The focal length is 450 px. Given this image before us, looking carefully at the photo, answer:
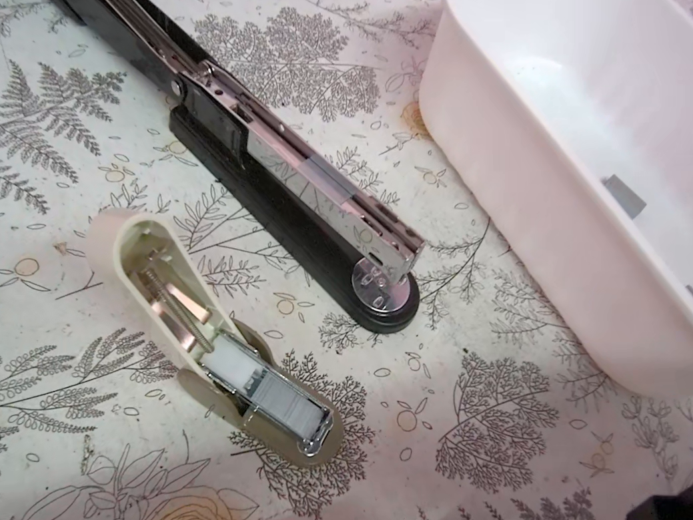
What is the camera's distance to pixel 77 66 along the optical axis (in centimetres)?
24.7

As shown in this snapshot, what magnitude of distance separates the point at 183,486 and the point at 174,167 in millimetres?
142

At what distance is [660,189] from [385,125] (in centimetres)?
18.9

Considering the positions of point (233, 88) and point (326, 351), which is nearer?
point (326, 351)

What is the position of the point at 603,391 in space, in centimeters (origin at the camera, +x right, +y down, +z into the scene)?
(13.1, 6.4, 22.4)

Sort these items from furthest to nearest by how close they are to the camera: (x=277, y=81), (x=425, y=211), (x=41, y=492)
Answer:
(x=277, y=81)
(x=425, y=211)
(x=41, y=492)

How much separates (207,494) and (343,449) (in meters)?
0.055

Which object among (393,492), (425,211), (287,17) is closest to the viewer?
(393,492)

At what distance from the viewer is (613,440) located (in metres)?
0.211

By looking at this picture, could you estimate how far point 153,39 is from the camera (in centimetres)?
22.9

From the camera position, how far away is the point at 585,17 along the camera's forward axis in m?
0.319

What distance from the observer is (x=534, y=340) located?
22.9 centimetres

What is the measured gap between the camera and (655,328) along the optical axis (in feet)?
0.616

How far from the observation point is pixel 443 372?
20.7cm

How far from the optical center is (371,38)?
32.1 cm

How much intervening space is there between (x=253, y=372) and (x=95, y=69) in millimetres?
182

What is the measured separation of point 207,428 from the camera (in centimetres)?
16.9

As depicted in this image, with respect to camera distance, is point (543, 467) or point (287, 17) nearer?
point (543, 467)

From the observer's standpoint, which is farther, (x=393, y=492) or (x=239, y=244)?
(x=239, y=244)

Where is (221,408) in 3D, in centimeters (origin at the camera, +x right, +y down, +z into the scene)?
(-4.8, 5.4, 16.4)

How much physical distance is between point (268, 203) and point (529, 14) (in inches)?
8.51

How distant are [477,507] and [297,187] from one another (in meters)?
0.152

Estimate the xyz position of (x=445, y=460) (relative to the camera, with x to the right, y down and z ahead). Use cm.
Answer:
(4.3, 8.2, 18.5)
